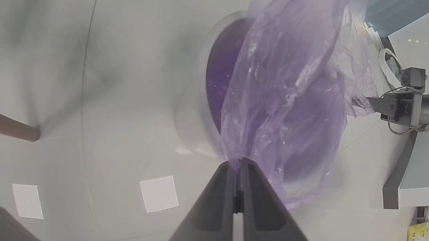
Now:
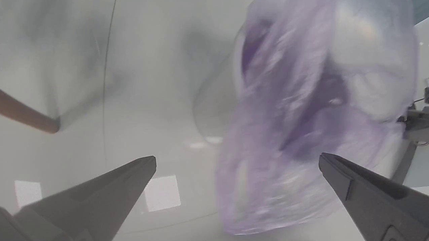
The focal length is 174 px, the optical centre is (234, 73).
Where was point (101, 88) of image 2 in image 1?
[80, 95]
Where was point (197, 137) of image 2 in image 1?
[178, 144]
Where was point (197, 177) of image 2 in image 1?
[179, 185]
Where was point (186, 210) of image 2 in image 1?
[169, 219]
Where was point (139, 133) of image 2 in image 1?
[118, 140]
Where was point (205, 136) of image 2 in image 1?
[187, 143]
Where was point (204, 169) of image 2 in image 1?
[187, 177]
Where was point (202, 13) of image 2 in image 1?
[185, 14]
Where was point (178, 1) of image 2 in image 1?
[161, 2]
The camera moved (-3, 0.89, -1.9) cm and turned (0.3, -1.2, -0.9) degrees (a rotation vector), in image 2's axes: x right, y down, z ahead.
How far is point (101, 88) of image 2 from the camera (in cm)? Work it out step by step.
In image 1: (80, 95)
Lens distortion: too large to triangulate
Depth: about 29.3 cm
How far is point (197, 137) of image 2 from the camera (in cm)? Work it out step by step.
In image 1: (178, 144)
Lens distortion: too large to triangulate
Depth: about 36.1 cm
